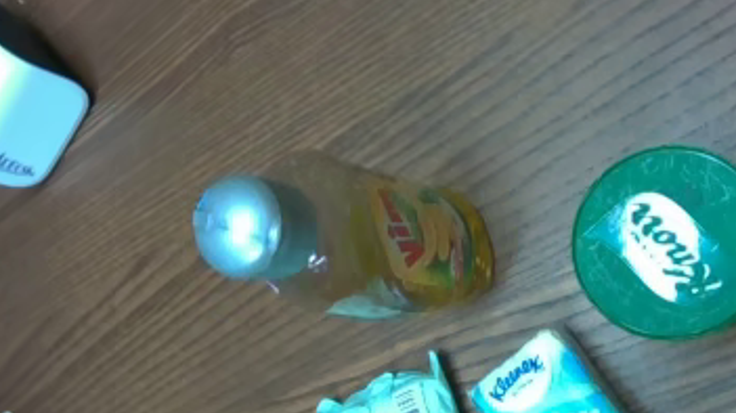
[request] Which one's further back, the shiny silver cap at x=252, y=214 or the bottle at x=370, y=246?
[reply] the bottle
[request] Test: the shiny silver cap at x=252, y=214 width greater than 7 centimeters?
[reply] nope
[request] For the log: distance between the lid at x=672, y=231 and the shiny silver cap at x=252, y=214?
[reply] 13.2 centimeters
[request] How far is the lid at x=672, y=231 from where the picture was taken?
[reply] 22.3 centimeters
